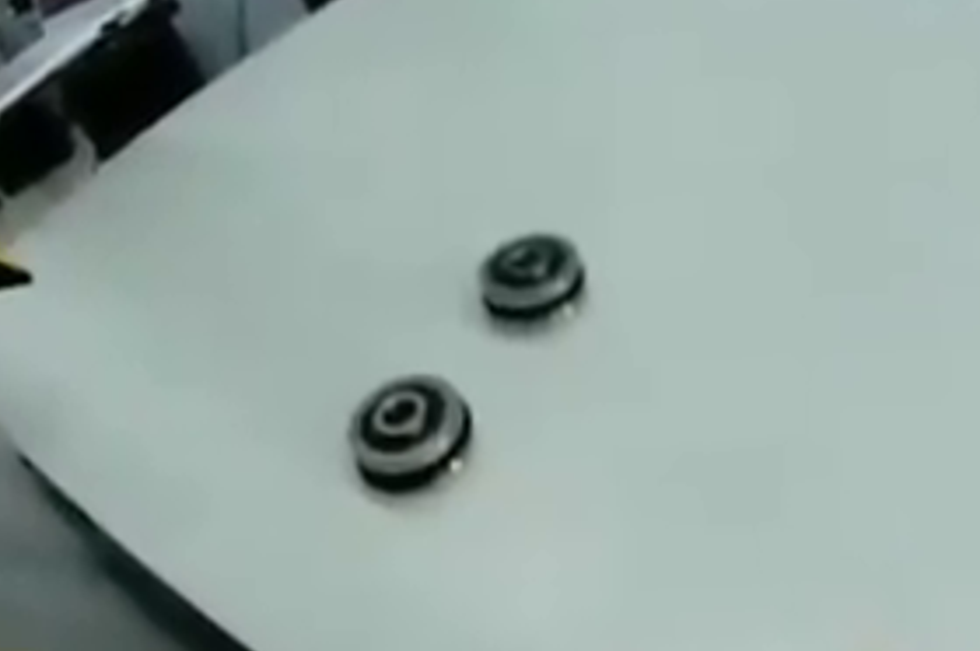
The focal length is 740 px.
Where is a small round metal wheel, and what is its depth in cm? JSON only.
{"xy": [414, 421], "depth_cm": 24.7}
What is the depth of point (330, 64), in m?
0.64
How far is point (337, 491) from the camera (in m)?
0.26
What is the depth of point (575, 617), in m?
0.20
